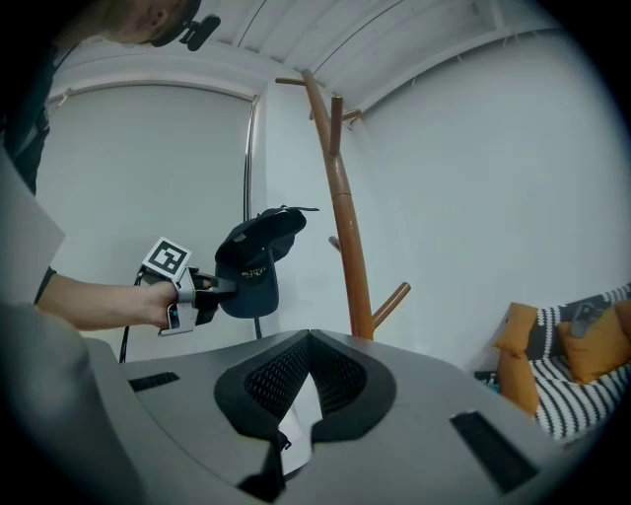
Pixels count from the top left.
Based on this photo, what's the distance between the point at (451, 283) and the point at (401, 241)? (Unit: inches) approx 18.1 in
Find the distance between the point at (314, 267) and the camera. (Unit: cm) Approximately 62.8 cm.
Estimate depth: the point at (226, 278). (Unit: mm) Maybe 316 mm.
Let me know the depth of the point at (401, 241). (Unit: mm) The depth is 1030 mm.
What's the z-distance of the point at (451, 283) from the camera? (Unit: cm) 78.1 cm.
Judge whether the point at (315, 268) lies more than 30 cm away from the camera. Yep
